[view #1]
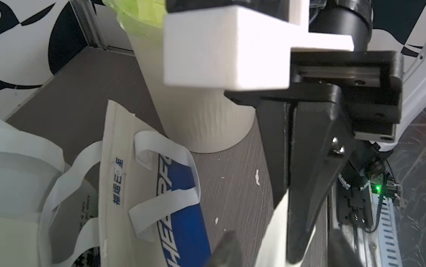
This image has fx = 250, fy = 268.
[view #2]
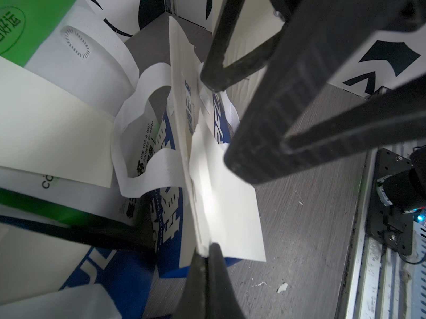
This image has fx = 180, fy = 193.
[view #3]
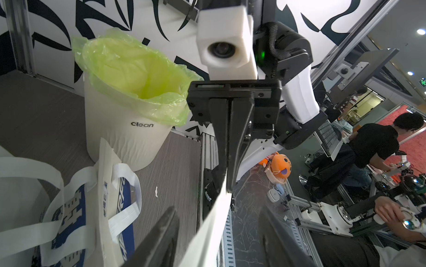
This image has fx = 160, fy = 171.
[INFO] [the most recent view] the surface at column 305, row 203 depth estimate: 85.5 cm
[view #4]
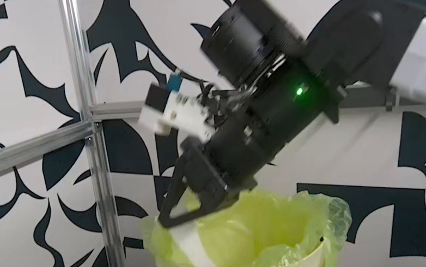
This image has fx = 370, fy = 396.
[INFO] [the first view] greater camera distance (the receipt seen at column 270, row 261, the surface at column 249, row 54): The receipt seen at column 270, row 261
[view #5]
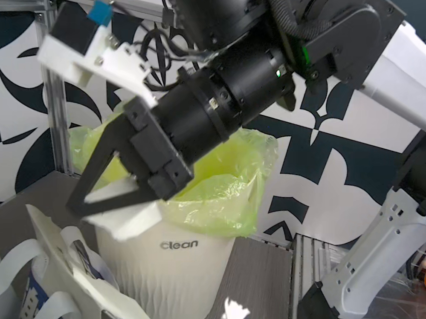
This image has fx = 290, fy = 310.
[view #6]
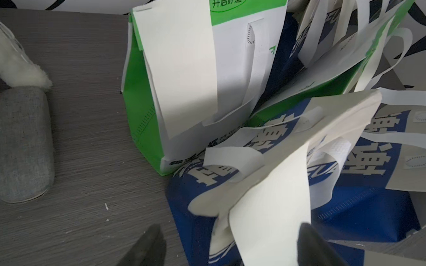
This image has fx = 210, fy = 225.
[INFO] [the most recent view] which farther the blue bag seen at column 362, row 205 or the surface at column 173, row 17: The blue bag seen at column 362, row 205
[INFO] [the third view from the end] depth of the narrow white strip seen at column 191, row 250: 40.8 cm
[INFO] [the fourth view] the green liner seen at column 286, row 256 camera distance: 42.7 cm
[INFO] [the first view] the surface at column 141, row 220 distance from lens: 29.1 cm
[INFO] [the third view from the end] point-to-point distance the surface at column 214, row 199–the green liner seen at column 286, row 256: 14.8 cm
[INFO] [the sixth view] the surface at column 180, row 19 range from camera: 17.2 cm
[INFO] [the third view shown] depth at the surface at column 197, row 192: 59.9 cm
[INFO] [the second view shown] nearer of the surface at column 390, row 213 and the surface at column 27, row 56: The surface at column 27, row 56
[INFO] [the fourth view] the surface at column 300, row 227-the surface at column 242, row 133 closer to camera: The surface at column 242, row 133
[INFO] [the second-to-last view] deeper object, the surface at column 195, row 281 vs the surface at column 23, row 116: The surface at column 23, row 116
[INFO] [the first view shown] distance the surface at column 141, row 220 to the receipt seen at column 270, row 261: 19.5 cm
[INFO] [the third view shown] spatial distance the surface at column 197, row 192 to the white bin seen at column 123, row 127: 35.3 cm
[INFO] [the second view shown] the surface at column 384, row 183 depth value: 36.6 cm
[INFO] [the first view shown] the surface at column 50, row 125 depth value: 67.8 cm
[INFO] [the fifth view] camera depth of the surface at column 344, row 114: 63.5 cm
